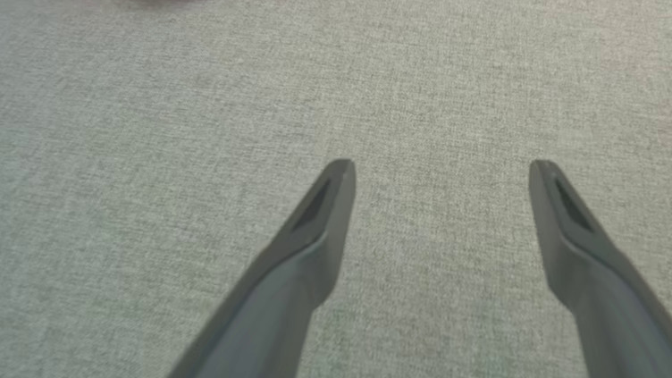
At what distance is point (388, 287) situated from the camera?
145 millimetres

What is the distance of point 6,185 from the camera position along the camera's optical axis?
18.3cm

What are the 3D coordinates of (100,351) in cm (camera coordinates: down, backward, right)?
(4.8, -15.0, -6.9)

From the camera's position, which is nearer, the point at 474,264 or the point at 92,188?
the point at 474,264

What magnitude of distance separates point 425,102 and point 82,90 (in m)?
0.14

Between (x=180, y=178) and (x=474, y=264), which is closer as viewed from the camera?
(x=474, y=264)

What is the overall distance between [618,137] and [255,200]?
0.14 metres

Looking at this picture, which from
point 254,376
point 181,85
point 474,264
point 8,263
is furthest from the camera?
point 181,85

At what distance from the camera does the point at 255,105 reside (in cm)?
18.9

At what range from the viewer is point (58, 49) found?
223 millimetres

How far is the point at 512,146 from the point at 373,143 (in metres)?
0.06

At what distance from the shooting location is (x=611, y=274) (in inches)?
2.72

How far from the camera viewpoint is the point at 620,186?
0.485 ft

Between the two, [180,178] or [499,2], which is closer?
[180,178]

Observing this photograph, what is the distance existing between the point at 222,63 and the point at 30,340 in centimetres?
12.1

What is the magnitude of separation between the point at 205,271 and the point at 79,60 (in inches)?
4.99

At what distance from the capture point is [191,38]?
216 millimetres

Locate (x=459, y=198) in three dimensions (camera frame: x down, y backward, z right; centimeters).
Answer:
(0.4, -15.5, 4.5)

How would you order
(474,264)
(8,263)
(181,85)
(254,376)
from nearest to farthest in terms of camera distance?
(254,376)
(474,264)
(8,263)
(181,85)

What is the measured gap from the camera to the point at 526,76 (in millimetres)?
181

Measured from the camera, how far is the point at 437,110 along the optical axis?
17.6 cm

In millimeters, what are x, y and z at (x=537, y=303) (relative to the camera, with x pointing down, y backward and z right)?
(37, -135, 64)

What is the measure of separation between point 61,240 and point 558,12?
23.4 centimetres
